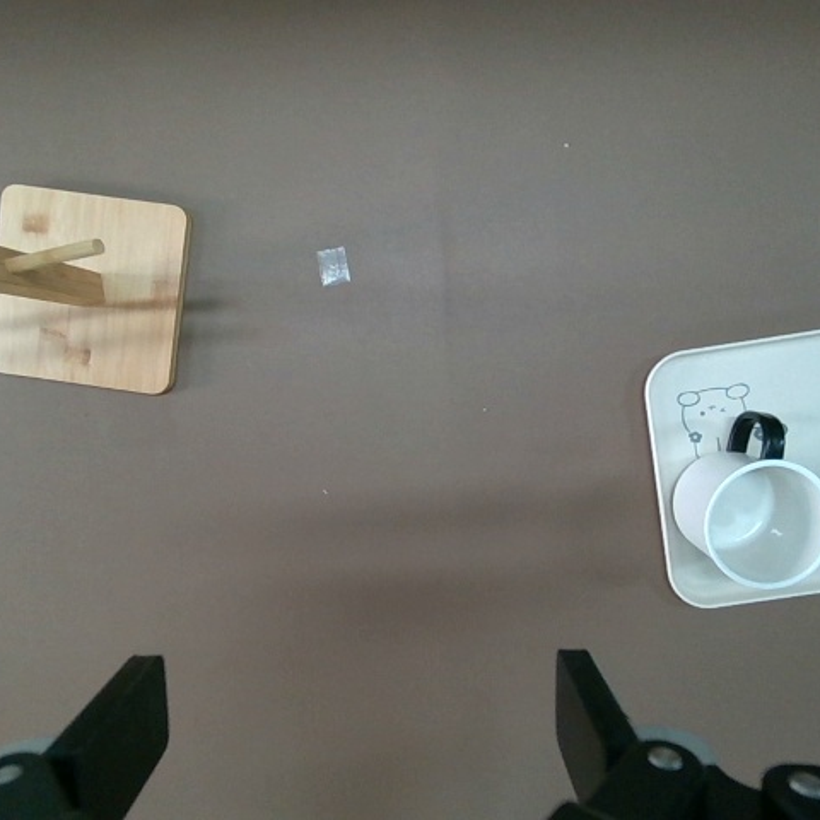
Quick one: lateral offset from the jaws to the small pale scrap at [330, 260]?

Left by 54 mm.

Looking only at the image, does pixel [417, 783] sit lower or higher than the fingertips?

Lower.

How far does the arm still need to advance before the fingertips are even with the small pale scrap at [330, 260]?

407 mm.

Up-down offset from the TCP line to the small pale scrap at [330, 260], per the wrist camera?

Up by 159 mm.

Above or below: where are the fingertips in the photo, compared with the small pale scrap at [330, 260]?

Below.

